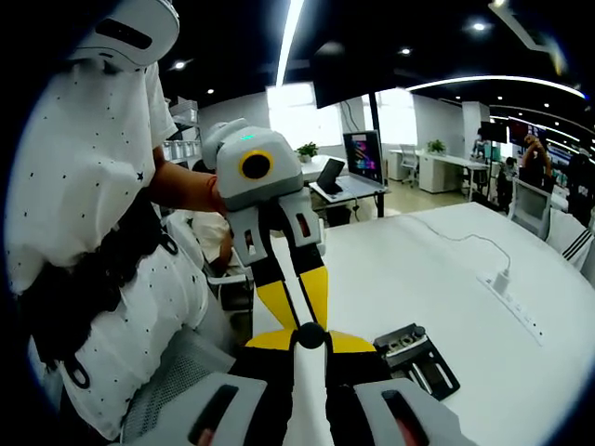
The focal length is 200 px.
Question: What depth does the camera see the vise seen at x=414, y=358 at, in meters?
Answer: 0.2 m

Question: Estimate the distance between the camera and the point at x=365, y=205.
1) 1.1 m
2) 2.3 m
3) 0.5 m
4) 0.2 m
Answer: 2)

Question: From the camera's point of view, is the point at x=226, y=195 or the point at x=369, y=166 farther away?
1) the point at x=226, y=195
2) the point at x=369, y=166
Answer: 2)

